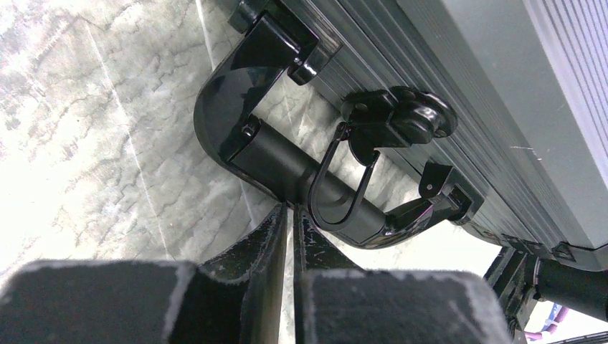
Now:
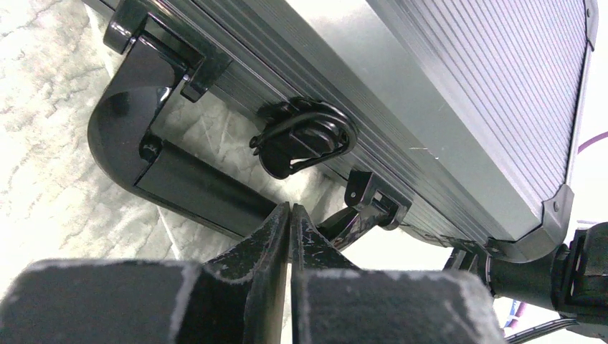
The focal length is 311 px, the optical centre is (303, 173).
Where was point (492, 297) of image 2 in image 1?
[535, 300]
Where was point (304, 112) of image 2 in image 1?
[405, 101]
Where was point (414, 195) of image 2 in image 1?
[491, 192]
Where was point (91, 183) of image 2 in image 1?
[186, 157]
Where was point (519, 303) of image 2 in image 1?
[560, 308]
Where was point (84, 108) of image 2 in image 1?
[184, 83]
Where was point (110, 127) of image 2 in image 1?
[217, 105]
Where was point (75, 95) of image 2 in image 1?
[178, 70]
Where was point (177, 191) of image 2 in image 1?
[266, 171]
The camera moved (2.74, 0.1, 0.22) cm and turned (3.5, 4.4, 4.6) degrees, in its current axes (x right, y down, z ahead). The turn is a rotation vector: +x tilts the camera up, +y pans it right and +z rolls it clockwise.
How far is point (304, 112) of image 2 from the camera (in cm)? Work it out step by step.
Match in image 1: (405, 101)
Lens distortion: small
Corrected for the turn = (405, 101) rotated by (-3.5, -4.4, -4.6) degrees = (373, 115)
Parallax in x = 373 − 304 = 69 px
Pixels from centre = 373 − 303 = 70 px
Depth = (focal length × move right − pixels from centre × move ahead) / parallax = (311 × 2.74 − 70 × 0.22) / 69 = (852.14 − 15.4) / 69 = 836.74 / 69 = 12.1 cm
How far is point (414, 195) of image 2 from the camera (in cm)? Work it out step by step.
Match in image 1: (491, 192)
Lens distortion: small
Corrected for the turn = (491, 192) rotated by (-3.5, -4.4, -4.6) degrees = (462, 196)
Parallax in x = 462 − 414 = 48 px
Pixels from centre = 462 − 303 = 159 px
Depth = (focal length × move right − pixels from centre × move ahead) / parallax = (311 × 2.74 − 159 × 0.22) / 48 = (852.14 − 34.98) / 48 = 817.16 / 48 = 17.0 cm
